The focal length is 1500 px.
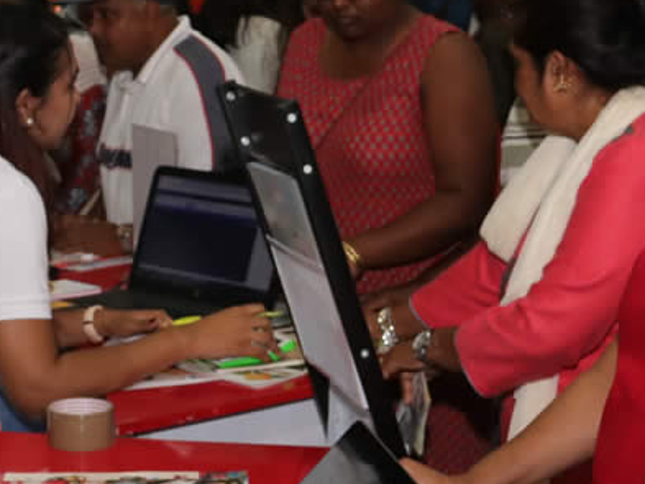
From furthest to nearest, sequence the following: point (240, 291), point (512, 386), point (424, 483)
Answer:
1. point (240, 291)
2. point (512, 386)
3. point (424, 483)

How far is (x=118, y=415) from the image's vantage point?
2709 millimetres

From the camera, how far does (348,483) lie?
1674 mm

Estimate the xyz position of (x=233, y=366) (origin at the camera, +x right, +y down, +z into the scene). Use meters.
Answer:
(-0.18, 0.26, 3.10)

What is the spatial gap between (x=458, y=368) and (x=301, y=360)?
50cm

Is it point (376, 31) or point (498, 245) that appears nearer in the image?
point (498, 245)

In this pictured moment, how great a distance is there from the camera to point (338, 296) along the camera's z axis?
181 cm

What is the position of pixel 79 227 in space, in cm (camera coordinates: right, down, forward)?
(-72, -4, 444)

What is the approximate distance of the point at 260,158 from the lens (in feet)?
6.96

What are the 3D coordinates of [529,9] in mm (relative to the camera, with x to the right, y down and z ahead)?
(379, -426, 2756)

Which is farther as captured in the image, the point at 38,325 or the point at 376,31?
the point at 376,31

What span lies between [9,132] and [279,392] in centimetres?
73

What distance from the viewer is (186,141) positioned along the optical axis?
4280 millimetres

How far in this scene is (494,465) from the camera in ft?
7.20

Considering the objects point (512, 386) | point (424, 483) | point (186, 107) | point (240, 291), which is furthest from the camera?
point (186, 107)

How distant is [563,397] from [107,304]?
1701mm

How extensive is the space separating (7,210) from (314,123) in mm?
1303

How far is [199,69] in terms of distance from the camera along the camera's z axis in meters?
4.37

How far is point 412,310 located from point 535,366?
67 centimetres

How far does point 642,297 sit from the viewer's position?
193 centimetres

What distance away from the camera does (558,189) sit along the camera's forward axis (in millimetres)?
2701

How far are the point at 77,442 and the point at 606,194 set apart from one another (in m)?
0.95

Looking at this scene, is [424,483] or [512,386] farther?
[512,386]
